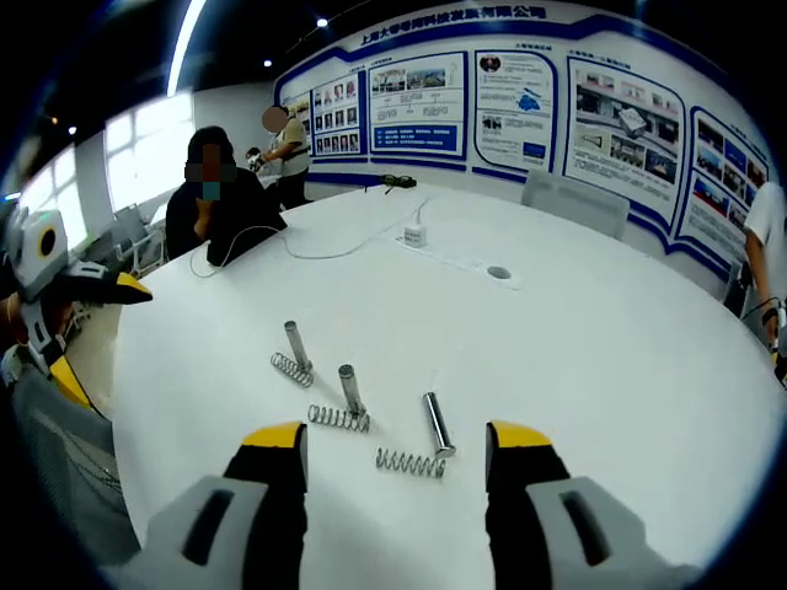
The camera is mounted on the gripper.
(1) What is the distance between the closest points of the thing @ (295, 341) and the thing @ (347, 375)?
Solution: 6.6cm
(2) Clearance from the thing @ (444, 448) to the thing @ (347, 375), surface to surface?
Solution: 5.1cm
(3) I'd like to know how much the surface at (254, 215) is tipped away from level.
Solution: 71 deg
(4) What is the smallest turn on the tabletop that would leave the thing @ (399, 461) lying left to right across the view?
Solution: 14 deg
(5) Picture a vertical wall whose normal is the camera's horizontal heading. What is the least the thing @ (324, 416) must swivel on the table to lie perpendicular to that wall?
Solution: 82 deg
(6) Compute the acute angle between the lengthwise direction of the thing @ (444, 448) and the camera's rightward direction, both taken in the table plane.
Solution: 84 deg
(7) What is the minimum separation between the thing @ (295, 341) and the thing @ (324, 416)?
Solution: 4.4cm
